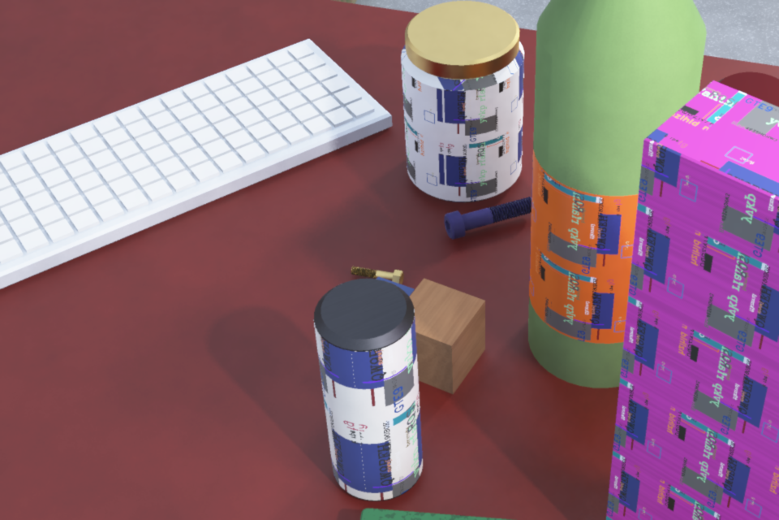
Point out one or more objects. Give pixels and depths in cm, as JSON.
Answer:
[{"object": "cube", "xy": [447, 334], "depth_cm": 80.0}, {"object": "bolt", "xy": [484, 217], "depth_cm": 92.3}]

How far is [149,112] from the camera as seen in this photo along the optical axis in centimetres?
102.8

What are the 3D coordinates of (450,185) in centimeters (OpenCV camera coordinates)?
(4.3, -5.3, 94.0)

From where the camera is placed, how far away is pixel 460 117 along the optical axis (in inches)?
35.33

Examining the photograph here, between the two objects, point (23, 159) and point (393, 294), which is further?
point (23, 159)

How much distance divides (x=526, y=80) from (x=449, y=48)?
0.631ft

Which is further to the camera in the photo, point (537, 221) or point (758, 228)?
point (537, 221)

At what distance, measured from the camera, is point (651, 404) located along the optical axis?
2.055 ft

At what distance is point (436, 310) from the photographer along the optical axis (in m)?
0.815

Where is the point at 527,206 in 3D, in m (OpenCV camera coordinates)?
(0.097, -0.037, 0.931)

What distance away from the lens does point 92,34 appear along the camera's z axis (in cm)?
114.6

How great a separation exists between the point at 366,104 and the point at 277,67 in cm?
9.2

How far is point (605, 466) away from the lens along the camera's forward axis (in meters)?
0.775

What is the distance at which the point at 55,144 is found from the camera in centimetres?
100.5

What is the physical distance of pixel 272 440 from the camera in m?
0.803

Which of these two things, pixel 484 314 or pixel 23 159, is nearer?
pixel 484 314

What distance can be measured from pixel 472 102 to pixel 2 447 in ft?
1.228

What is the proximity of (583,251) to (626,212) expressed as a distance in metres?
0.038
